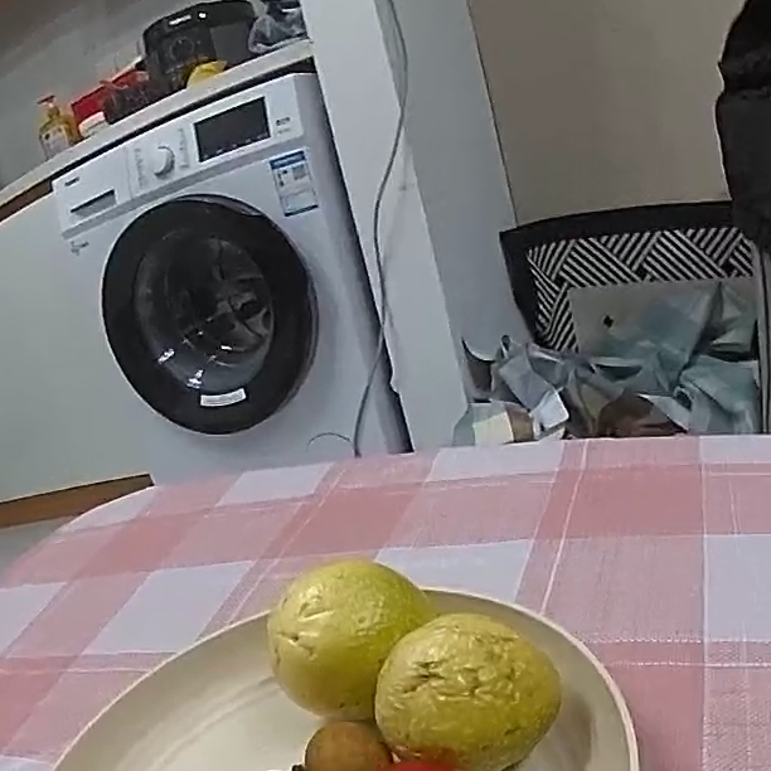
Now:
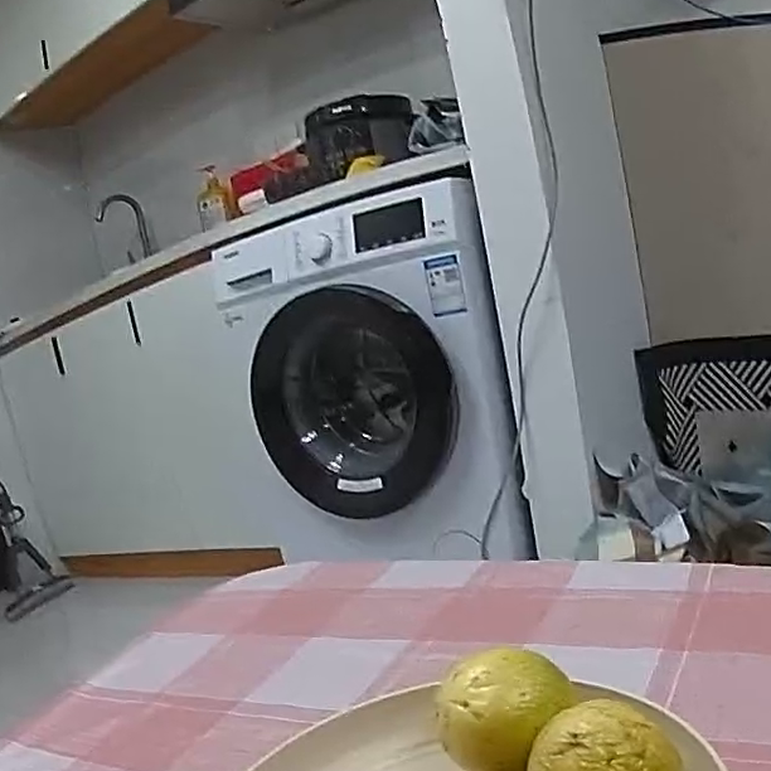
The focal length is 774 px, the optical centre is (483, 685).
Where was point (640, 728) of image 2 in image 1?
[504, 644]
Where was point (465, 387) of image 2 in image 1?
[322, 285]
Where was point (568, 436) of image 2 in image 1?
[434, 324]
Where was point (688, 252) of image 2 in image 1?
[551, 129]
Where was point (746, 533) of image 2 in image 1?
[628, 407]
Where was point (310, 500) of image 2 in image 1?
[173, 420]
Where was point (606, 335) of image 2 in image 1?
[468, 219]
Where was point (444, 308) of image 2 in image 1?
[294, 206]
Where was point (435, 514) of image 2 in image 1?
[302, 419]
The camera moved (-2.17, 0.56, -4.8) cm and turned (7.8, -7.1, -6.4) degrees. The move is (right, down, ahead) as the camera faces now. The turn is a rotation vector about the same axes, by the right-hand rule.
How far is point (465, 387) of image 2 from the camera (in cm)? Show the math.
Match in image 1: (322, 285)
Lens distortion: too large to triangulate
Depth ≈ 135.1 cm
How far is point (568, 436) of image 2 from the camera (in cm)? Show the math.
Match in image 1: (434, 324)
Lens distortion: too large to triangulate
Depth ≈ 137.1 cm
